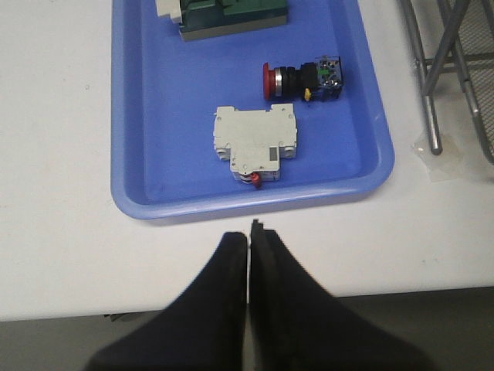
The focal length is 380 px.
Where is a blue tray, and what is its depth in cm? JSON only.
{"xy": [170, 83], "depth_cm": 41.6}
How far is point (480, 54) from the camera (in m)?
0.376
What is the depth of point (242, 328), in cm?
10.1
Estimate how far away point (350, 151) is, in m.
0.373
